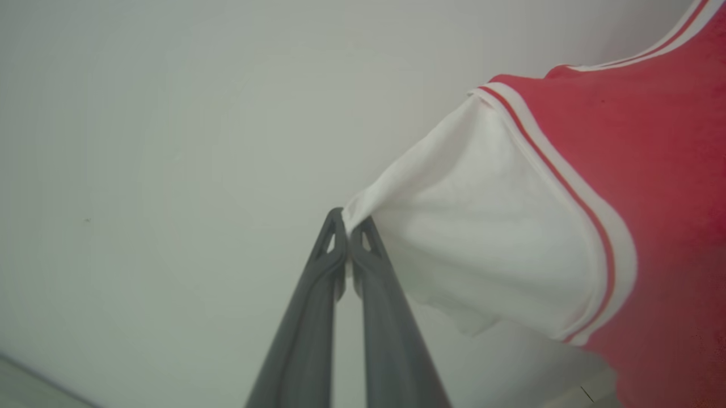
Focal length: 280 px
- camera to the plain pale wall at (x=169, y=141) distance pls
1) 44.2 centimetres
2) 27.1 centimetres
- 2
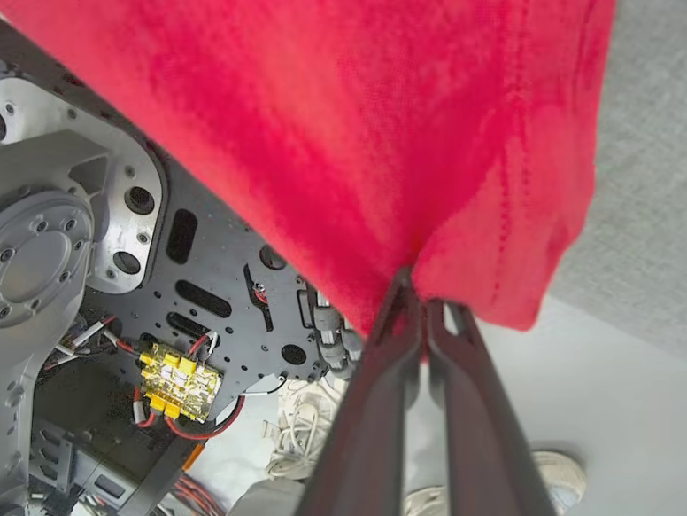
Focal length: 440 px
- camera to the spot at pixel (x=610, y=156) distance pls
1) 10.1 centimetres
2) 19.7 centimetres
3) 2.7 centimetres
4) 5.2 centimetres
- 1
